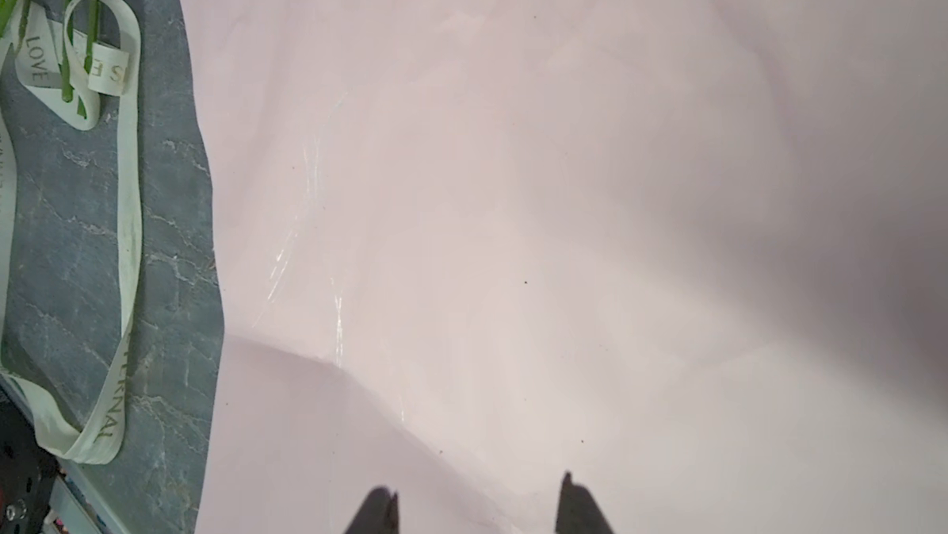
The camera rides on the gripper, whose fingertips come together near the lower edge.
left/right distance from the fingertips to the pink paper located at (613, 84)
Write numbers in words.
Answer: right: fifty-one millimetres
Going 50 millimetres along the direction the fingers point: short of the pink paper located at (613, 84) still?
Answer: yep
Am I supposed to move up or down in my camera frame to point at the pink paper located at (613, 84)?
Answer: up
